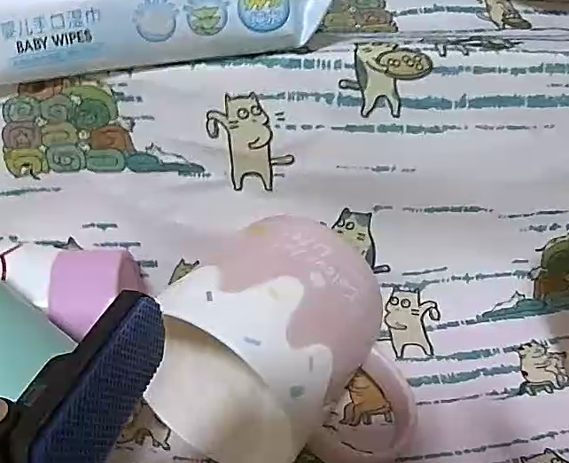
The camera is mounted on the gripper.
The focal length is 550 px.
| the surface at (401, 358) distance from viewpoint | 27.6 cm |
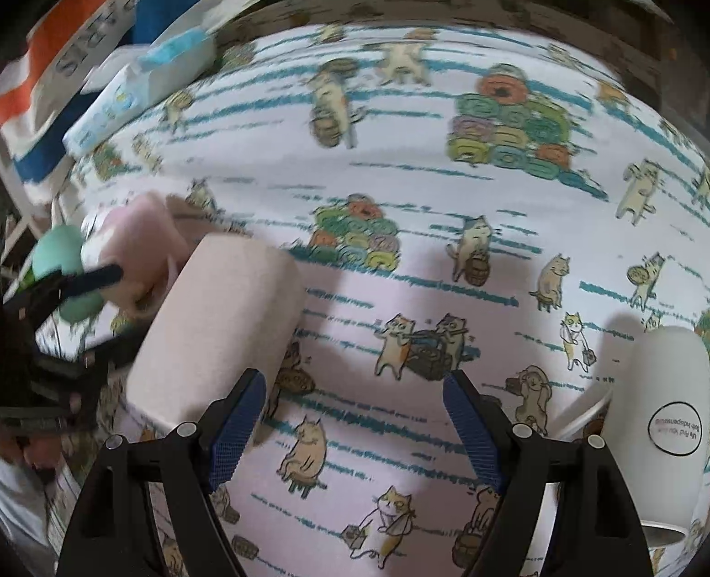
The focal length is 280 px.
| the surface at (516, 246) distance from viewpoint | 17.1 cm |
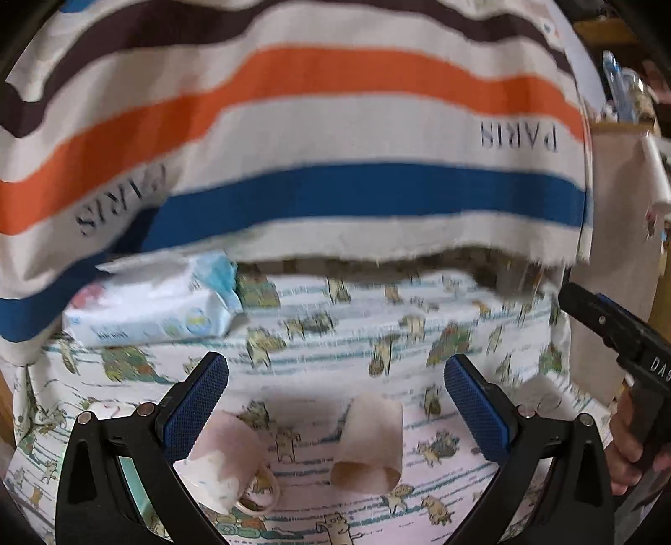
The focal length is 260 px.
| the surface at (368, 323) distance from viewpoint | 27.8 cm |
